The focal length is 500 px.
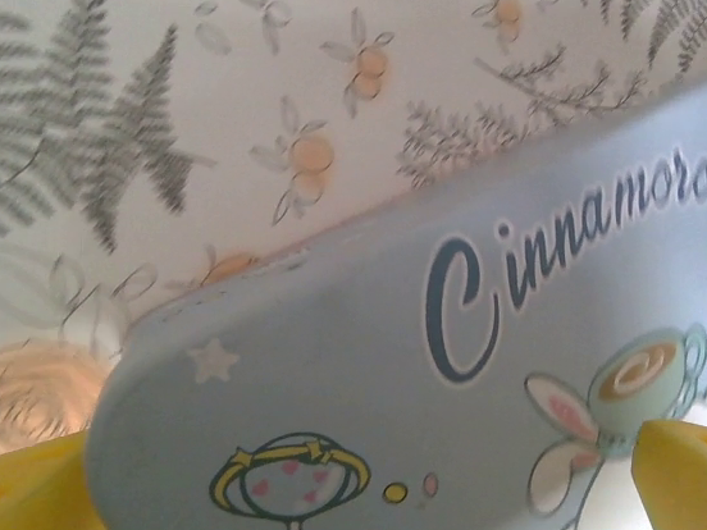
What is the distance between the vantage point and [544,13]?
0.185 meters

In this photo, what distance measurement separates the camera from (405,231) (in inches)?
3.08

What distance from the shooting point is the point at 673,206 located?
99 mm

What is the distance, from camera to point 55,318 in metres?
0.126

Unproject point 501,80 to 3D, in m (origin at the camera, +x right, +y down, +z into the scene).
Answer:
(0.054, -0.067, 0.177)

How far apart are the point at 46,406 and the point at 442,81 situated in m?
0.150

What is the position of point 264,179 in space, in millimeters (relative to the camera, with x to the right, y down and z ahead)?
(-26, -25, 146)

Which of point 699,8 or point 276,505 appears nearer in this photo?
point 276,505

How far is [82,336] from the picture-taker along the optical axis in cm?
12.9

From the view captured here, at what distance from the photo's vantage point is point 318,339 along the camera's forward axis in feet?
0.239

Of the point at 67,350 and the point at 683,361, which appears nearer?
the point at 683,361

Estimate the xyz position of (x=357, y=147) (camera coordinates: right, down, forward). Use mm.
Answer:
(2, -37, 157)

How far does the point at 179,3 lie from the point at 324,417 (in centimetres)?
12.0

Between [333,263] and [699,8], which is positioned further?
[699,8]

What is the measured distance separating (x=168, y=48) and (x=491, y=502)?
5.26 inches

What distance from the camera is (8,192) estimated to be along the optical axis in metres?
0.122

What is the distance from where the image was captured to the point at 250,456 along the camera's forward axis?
7.1 centimetres

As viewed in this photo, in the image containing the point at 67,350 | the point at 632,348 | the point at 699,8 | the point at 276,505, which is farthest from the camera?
the point at 699,8

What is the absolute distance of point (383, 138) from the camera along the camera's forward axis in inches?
6.29

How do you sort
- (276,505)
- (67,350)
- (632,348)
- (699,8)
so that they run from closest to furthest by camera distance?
(276,505) → (632,348) → (67,350) → (699,8)

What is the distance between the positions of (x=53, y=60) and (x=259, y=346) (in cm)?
10.3

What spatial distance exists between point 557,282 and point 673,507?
1.66 inches

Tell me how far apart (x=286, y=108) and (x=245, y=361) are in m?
0.098
